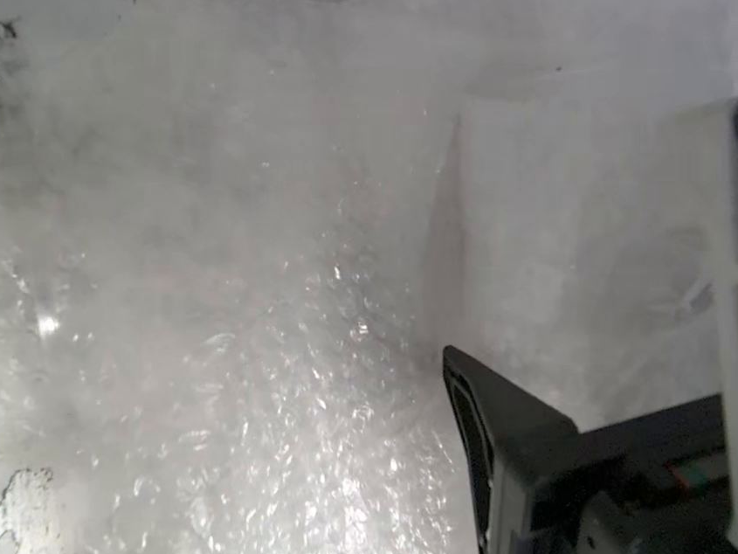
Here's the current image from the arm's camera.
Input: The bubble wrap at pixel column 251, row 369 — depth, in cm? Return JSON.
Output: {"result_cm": 18.9}
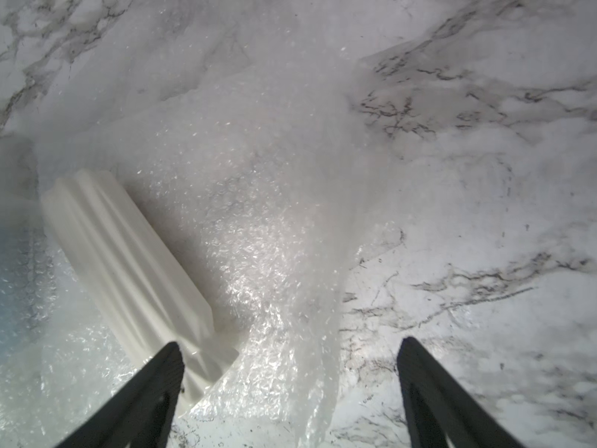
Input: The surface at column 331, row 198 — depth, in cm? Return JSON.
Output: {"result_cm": 19.8}
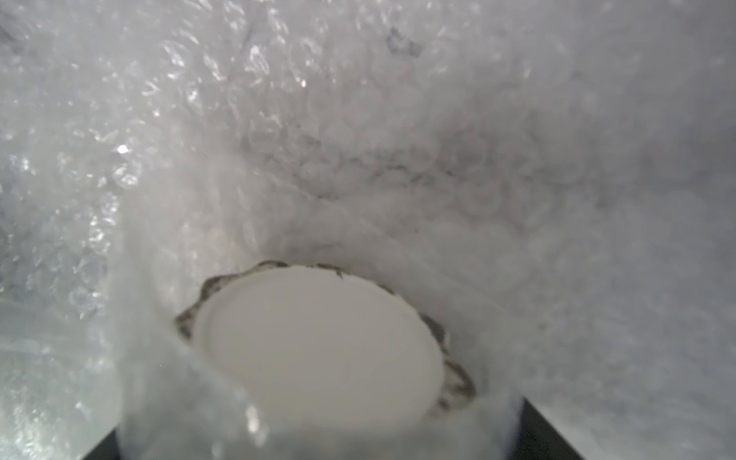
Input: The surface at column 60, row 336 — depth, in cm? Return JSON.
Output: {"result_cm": 11.2}
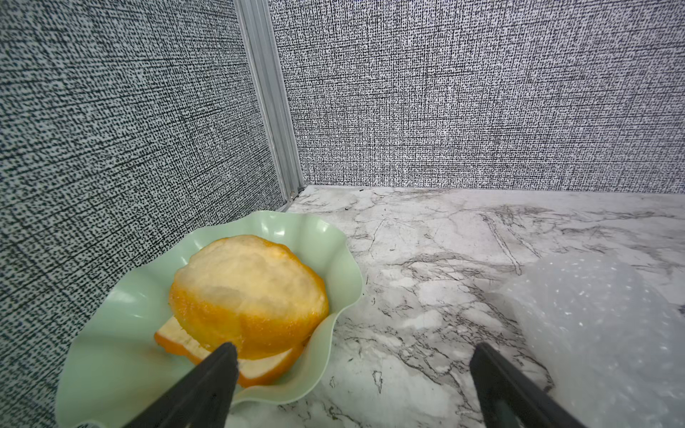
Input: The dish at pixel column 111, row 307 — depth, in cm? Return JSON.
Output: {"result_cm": 20.5}
